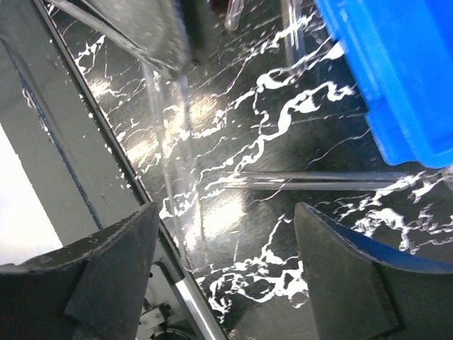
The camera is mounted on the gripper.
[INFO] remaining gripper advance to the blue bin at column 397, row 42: 18 cm.
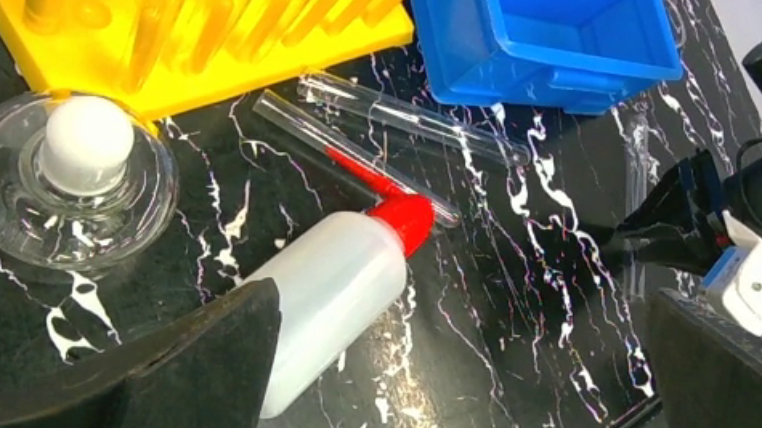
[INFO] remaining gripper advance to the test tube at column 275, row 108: 20 cm.
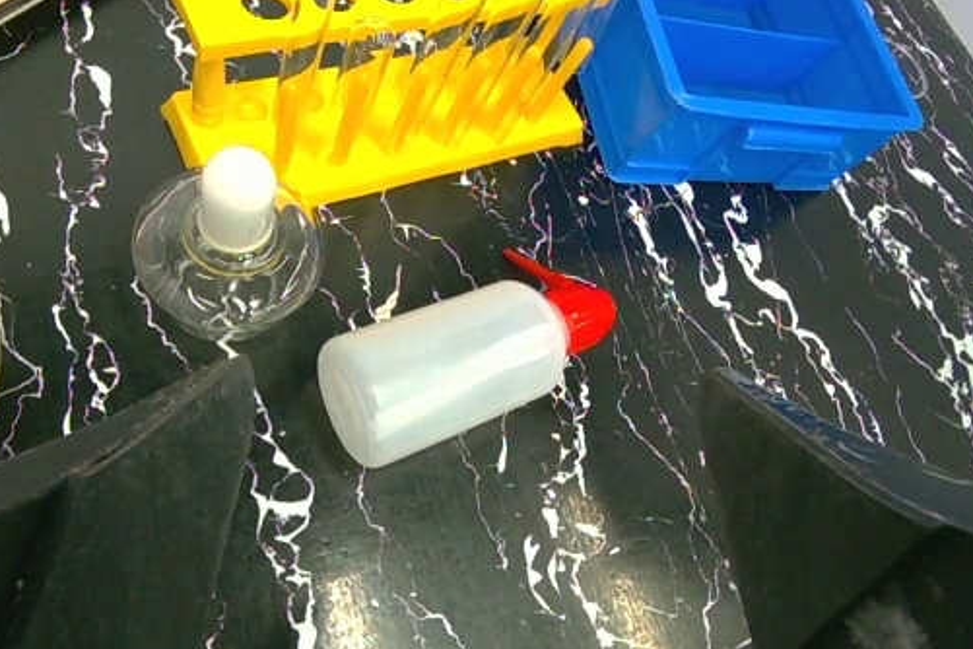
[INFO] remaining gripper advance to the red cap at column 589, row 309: 15 cm.
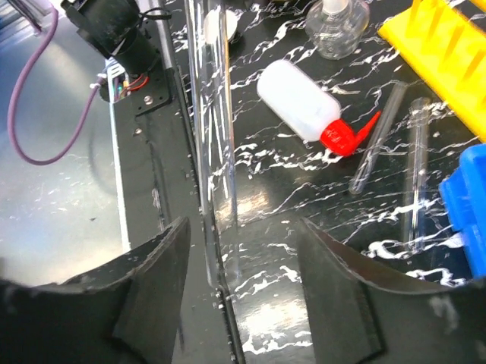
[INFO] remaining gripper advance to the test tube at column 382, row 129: 20 cm.
